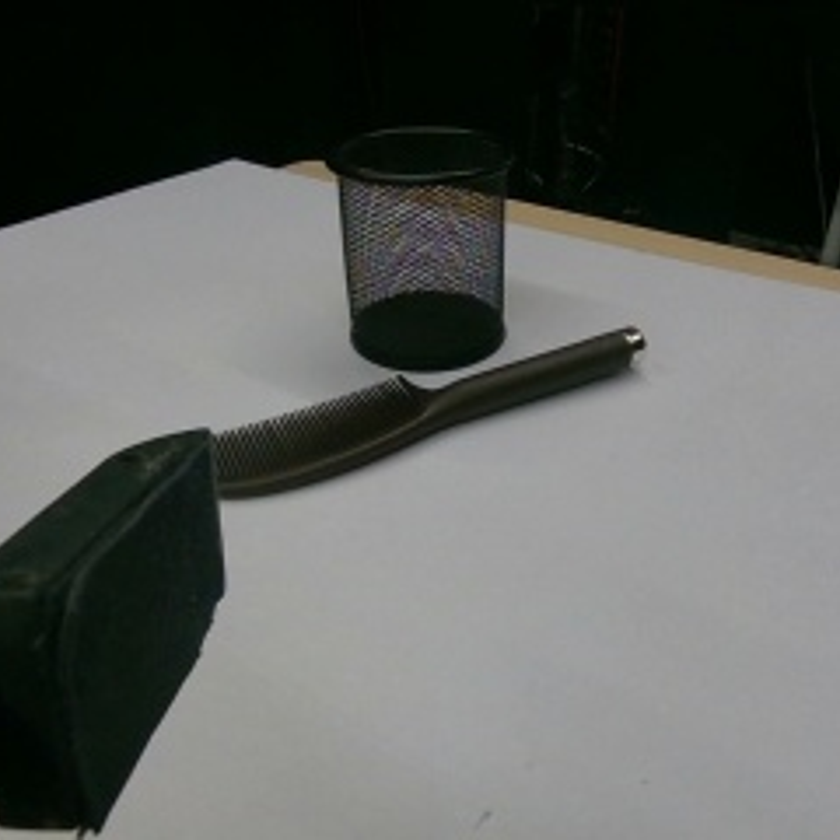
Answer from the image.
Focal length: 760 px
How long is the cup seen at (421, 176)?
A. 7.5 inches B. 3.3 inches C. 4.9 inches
C. 4.9 inches

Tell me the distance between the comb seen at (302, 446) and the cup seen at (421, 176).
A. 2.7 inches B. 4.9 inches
B. 4.9 inches

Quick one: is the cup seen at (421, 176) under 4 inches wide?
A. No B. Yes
B. Yes

